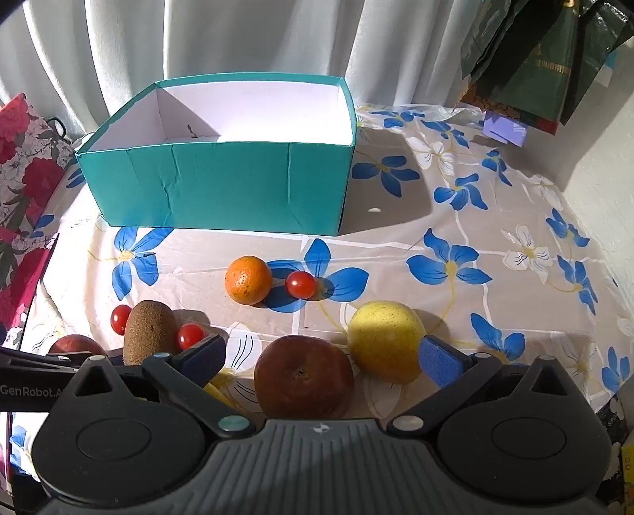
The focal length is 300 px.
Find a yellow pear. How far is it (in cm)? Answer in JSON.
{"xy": [386, 331], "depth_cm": 20.5}
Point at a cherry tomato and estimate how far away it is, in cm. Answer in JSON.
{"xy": [300, 285], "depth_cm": 25.4}
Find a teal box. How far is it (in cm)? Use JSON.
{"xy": [221, 151], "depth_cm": 22.3}
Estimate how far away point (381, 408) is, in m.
0.213
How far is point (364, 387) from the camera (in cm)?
22.3
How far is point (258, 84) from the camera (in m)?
0.352
